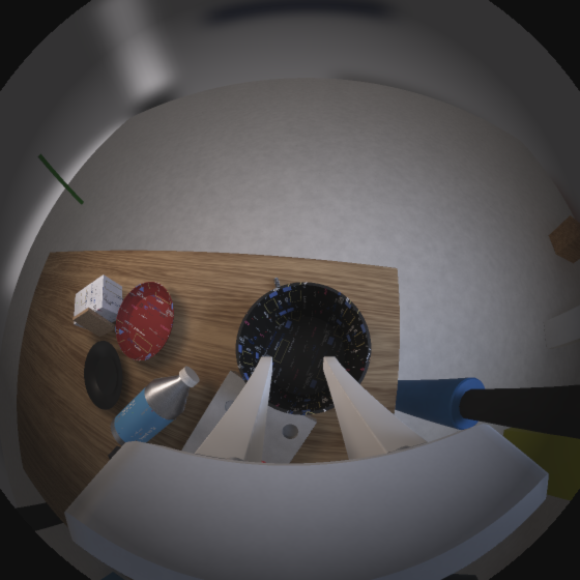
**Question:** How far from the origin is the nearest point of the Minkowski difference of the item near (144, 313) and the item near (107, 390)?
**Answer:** 2.0cm

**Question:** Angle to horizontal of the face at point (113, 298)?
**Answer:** 90 deg

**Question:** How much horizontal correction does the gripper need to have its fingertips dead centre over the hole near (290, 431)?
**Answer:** 9.0cm

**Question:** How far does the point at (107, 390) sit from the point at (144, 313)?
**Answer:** 19.0cm

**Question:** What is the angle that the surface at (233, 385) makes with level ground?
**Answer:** 0 deg

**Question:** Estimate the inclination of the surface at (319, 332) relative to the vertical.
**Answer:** 90 deg

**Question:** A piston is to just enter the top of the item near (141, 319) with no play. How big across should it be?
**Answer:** 14.6cm

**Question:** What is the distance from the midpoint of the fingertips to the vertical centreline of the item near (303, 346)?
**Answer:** 2.1cm

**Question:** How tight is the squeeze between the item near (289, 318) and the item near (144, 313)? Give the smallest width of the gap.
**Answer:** 14.9cm

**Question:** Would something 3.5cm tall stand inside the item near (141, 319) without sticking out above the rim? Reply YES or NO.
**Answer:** NO

